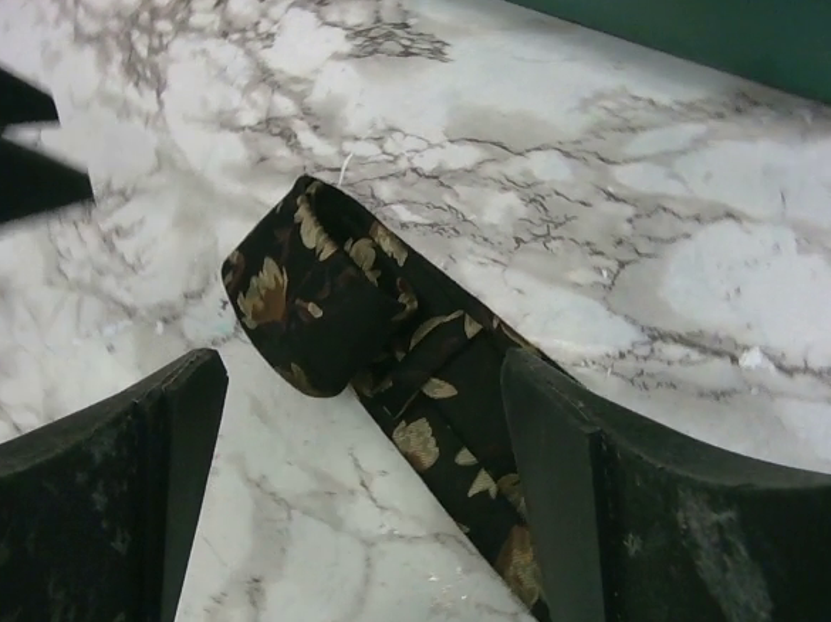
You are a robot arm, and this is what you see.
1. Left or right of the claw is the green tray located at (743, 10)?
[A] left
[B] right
[B]
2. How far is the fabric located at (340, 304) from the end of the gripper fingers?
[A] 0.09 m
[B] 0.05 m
[B]
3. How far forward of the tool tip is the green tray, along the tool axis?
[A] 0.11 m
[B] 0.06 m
[A]
